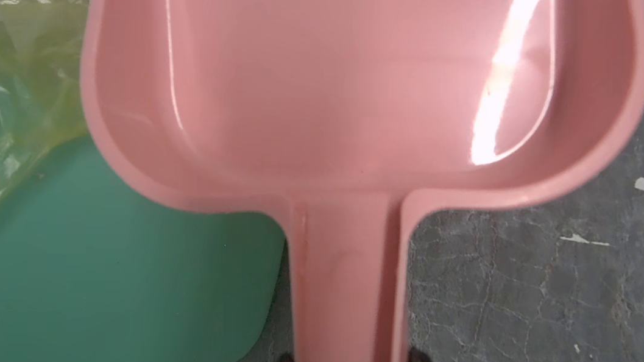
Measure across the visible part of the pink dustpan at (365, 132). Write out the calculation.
Actual span ≈ 12.2 cm
Edge pixels: (94, 139), (634, 127)
Apparent span = sqrt((634 - 94)^2 + (139 - 127)^2) = 540 px
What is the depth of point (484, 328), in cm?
26.9
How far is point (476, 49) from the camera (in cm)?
12.2
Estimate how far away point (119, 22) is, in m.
0.11
